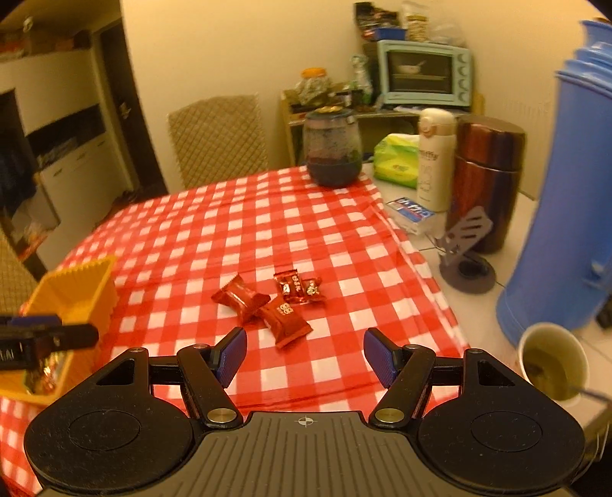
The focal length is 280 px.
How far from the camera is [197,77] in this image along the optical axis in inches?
44.90

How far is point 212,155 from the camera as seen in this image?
1.198 meters

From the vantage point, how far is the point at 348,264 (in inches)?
15.99

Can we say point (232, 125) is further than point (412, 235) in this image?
Yes

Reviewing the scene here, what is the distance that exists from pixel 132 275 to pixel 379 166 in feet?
1.834

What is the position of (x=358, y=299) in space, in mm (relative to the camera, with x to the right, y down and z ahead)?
(67, 45, 356)

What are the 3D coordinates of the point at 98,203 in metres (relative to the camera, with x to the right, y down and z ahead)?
(-2.100, -0.614, 2.304)

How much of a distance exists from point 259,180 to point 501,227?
1.824 ft

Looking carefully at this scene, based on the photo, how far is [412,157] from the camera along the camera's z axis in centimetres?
54.8

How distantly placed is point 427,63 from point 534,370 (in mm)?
1282

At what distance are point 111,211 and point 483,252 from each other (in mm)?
3167

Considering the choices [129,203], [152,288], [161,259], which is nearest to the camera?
[152,288]

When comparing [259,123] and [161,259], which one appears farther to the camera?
[259,123]

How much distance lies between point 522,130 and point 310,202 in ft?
1.358

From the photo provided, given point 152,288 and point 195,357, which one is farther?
point 152,288

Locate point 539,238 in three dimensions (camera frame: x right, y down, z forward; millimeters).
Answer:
(236, -25, 215)

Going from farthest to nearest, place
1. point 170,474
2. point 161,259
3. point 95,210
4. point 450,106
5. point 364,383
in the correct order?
point 95,210, point 450,106, point 161,259, point 364,383, point 170,474

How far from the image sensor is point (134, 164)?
2869 mm

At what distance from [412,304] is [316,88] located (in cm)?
111.8

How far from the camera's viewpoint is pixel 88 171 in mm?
2128

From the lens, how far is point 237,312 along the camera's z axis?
0.347 m

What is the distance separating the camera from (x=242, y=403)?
26.2cm

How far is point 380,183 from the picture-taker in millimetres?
606
